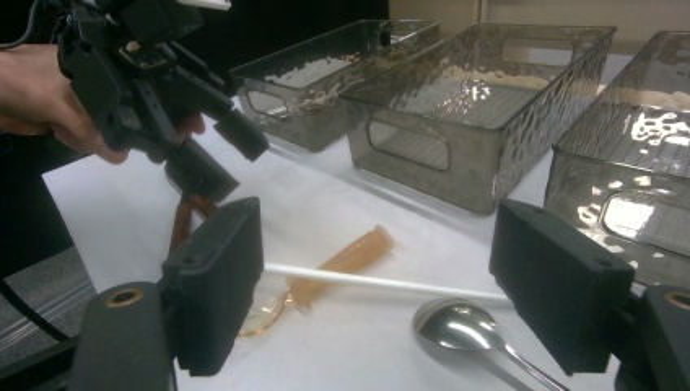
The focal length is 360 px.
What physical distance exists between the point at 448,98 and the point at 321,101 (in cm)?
17.9

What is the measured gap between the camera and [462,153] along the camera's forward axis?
257mm

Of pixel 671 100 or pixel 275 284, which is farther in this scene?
pixel 671 100

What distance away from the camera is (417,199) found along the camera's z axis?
1.008 ft

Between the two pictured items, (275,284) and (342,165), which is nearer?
(275,284)

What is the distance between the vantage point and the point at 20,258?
120.6 cm

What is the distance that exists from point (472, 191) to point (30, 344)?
1.383 meters

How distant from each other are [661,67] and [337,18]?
1.214 metres

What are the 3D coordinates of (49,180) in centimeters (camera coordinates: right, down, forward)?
(-37.3, -2.0, 44.4)

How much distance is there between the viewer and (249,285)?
0.087 metres

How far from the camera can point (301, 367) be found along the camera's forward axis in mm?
203

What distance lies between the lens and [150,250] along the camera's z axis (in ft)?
1.013

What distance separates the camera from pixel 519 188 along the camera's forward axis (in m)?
0.298

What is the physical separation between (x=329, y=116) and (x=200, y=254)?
33.9 centimetres

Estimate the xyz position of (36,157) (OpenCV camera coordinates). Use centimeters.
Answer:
(-95.6, -12.0, 109.0)

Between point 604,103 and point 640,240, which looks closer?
point 640,240

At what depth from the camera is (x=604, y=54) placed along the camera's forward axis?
14.01 inches
